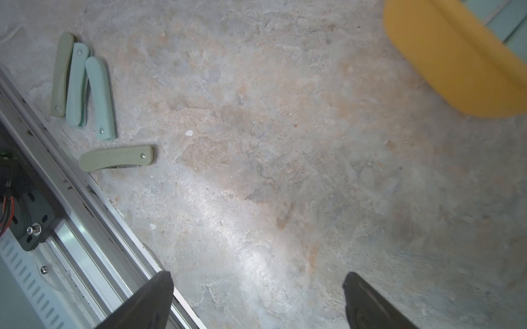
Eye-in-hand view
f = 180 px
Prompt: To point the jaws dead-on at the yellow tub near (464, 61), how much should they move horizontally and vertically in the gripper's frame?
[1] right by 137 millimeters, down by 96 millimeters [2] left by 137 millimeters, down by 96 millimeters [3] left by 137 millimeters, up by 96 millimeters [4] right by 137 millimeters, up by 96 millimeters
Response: [4] right by 137 millimeters, up by 96 millimeters

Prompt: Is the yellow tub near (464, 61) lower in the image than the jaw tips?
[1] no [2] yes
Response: [1] no

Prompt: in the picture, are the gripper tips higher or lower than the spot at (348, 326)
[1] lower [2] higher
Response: [2] higher

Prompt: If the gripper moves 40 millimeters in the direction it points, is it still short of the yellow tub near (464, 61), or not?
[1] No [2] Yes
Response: [2] Yes

